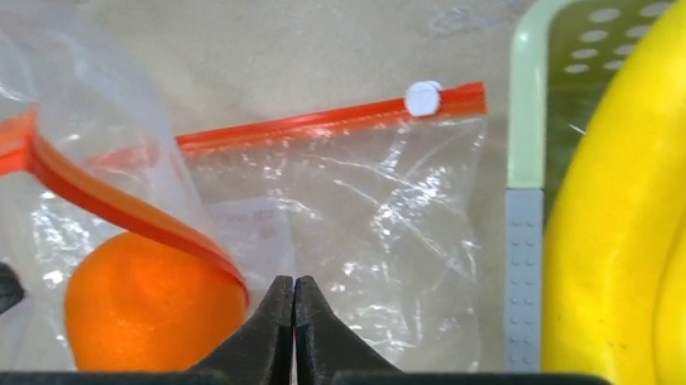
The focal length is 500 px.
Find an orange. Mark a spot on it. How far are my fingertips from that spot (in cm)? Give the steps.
Where the fingertips would meet: pixel (293, 287), depth ≈ 15.0 cm
Orange: pixel (150, 307), depth ≈ 17.6 cm
Forward = object depth − fingertip depth = 17.6 − 15.0 = 2.6 cm
Right of the fingertips ≈ -5.1 cm
Down from the fingertips ≈ 1.0 cm
Straight-line distance = √(forward² + right² + down²) = √(2.6² + (-5.1)² + 1.0²) = 5.8 cm
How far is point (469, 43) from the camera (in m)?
0.244
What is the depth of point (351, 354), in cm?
8.8
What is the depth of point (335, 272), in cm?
26.5
